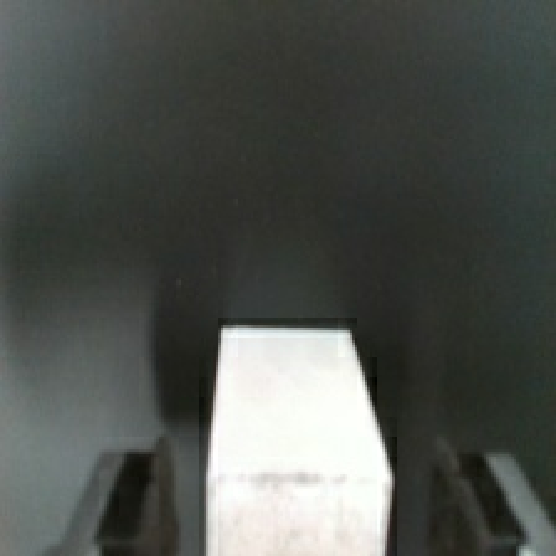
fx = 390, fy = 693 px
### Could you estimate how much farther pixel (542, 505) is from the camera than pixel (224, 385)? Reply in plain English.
3.1 centimeters more distance.

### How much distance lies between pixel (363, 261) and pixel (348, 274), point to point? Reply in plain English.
Approximately 0.4 centimeters.

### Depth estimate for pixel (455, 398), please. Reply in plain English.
Looks like 10.1 centimeters.

